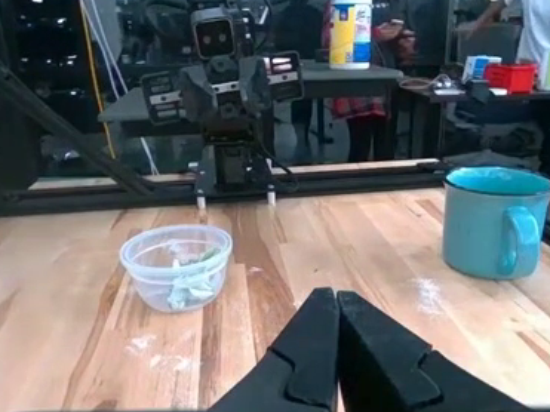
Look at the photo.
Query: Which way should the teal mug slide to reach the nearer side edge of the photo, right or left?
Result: right
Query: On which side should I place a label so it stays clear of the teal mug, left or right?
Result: left
